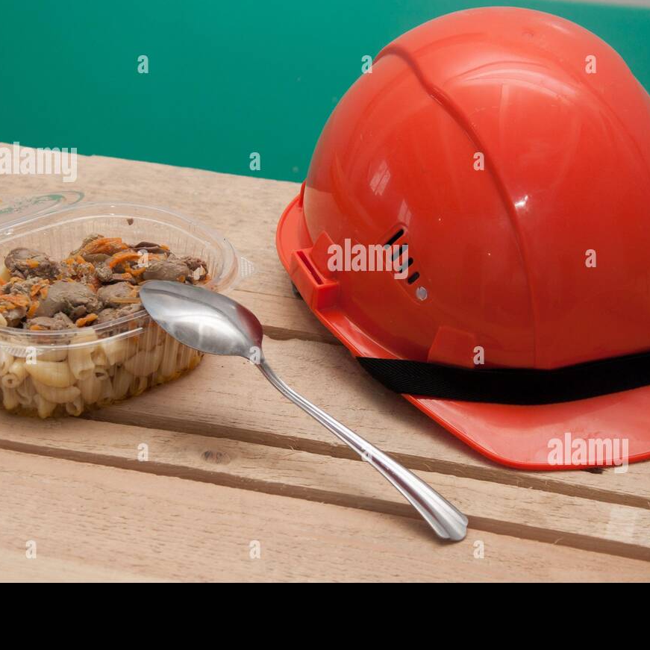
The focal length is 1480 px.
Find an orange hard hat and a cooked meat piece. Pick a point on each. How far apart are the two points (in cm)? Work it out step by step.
Orange hard hat: at (517, 245), depth ≈ 66.0 cm
Cooked meat piece: at (69, 300), depth ≈ 66.9 cm
Gap across the image ≈ 20.3 cm
Depth gap = 66.9 − 66.0 = 0.9 cm
Total distance = √(gap across the image² + depth gap²) = √(20.3² + 0.9²) = 20.3 cm
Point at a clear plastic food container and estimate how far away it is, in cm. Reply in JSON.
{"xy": [63, 351], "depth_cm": 65.0}
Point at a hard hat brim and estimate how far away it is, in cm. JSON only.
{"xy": [583, 418], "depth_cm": 68.3}
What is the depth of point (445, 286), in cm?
67.3
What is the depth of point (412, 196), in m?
0.68
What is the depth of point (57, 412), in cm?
67.4
